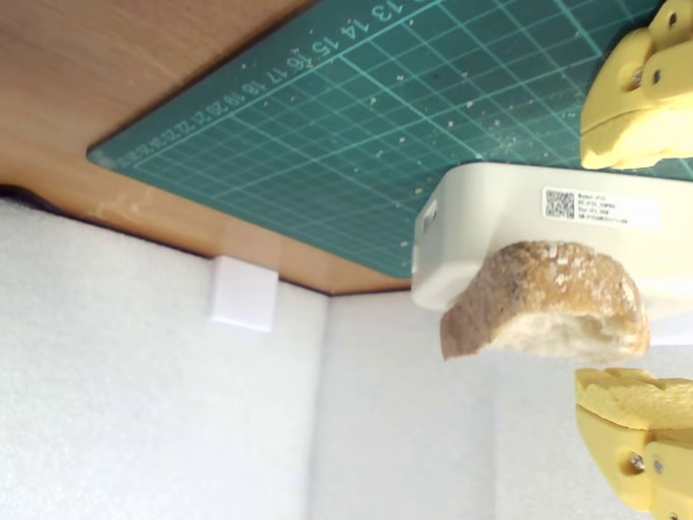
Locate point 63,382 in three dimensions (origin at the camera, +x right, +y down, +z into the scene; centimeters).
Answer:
(-22.4, 9.7, 40.6)

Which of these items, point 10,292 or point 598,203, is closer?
point 598,203

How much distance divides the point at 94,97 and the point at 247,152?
0.081 metres

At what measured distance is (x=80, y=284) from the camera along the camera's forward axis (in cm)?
42.4

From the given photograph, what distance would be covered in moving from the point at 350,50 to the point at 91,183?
241 mm

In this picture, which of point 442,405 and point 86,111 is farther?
point 442,405

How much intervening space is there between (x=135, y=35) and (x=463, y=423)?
1.377 feet

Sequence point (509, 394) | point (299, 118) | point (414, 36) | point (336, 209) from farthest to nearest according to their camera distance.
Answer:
point (509, 394) → point (336, 209) → point (299, 118) → point (414, 36)

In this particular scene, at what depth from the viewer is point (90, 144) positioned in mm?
305

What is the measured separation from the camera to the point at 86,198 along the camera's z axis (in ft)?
1.299

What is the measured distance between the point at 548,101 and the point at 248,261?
35.7 centimetres

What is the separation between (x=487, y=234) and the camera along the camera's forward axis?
274 mm

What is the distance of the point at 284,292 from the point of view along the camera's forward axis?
59.2 cm

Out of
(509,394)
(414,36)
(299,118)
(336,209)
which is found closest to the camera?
(414,36)

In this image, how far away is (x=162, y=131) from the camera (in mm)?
276

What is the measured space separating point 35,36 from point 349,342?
1.494ft

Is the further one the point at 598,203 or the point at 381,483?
the point at 381,483

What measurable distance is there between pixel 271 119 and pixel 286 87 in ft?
0.095

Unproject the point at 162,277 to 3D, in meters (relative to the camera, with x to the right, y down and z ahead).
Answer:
(-0.168, 0.016, 0.479)

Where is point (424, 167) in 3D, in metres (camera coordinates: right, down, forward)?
(0.042, -0.050, 0.294)

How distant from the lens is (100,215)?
1.424 feet

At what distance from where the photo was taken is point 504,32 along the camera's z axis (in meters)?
0.191

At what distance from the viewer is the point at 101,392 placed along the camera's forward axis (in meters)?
0.427
